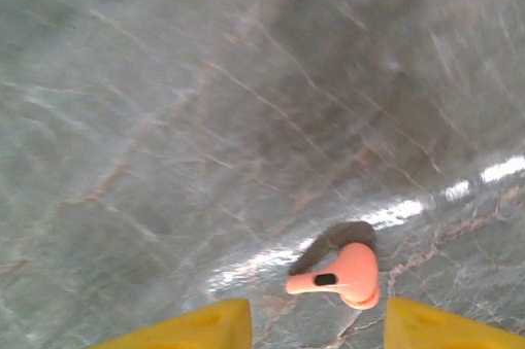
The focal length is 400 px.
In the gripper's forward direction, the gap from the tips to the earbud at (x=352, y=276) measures 2.5 centimeters.
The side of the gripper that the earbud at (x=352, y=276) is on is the right.
